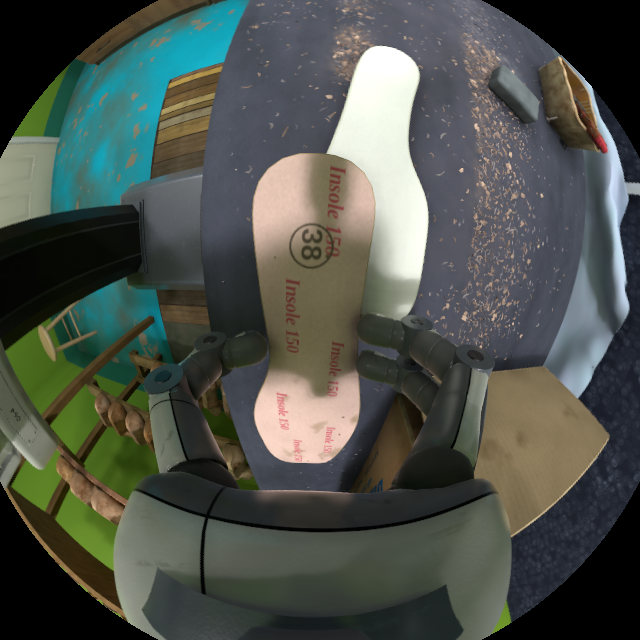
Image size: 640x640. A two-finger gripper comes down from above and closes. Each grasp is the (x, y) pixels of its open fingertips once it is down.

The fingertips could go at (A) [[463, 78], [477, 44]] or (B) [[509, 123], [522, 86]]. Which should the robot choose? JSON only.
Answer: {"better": "B", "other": "misses"}

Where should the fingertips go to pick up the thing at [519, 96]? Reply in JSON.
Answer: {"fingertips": [[479, 65], [535, 129]]}

